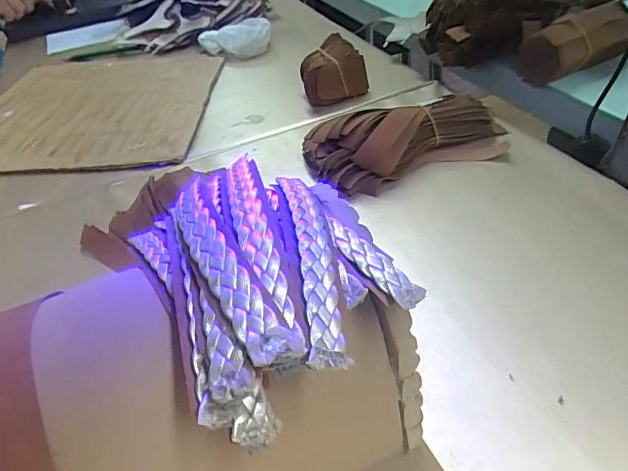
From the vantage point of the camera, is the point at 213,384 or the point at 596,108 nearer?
the point at 213,384

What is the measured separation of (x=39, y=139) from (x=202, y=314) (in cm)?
47.4

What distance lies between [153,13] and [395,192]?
54.8 centimetres

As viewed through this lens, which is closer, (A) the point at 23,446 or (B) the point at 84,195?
(A) the point at 23,446

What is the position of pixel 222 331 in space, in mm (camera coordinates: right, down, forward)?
(-30, 32, 150)

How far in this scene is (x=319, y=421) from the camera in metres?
0.197

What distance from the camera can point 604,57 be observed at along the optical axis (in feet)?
1.426

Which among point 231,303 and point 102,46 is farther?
point 102,46

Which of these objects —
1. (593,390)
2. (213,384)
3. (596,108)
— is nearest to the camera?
(213,384)

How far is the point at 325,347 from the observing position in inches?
5.95

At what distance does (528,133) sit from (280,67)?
1.044 ft

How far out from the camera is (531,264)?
330 millimetres

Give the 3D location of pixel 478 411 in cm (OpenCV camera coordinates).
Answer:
(9.0, 9.6, 24.9)

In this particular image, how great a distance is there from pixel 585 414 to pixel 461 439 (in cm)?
7.0

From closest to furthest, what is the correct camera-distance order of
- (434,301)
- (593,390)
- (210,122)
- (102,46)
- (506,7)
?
(593,390) → (434,301) → (506,7) → (210,122) → (102,46)

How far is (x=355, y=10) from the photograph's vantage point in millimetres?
729

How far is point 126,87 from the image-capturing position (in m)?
0.600

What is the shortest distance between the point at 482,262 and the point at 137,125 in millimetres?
403

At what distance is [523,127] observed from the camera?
425 millimetres

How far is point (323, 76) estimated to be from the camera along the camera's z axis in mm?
497

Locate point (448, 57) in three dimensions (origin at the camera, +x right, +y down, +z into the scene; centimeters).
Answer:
(14.5, -19.2, 49.4)

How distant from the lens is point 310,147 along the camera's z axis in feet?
1.368

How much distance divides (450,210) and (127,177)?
306mm
